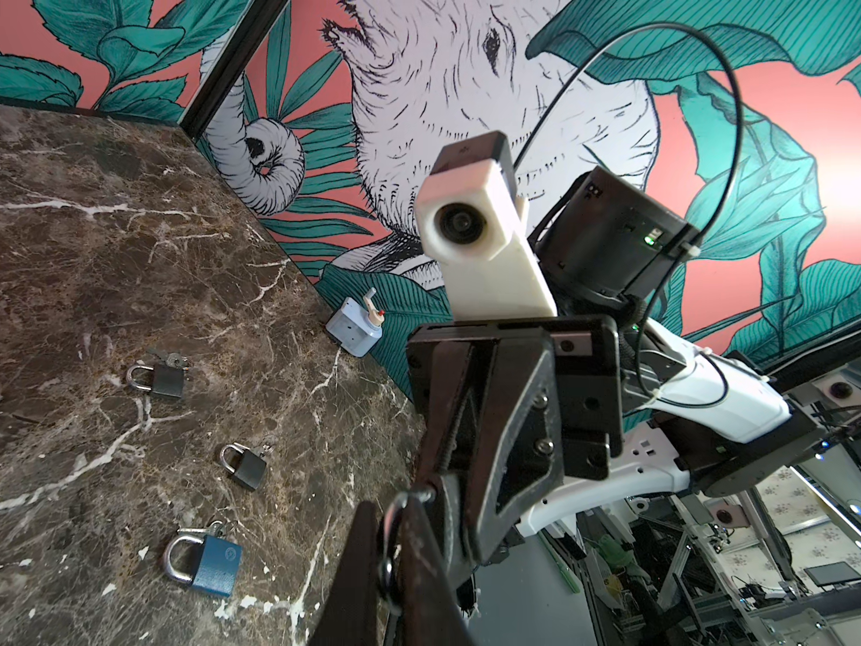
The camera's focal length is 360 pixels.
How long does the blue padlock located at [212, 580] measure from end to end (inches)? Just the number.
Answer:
2.4
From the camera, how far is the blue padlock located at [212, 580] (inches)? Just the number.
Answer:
11.8
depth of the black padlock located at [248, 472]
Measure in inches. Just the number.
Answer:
14.9
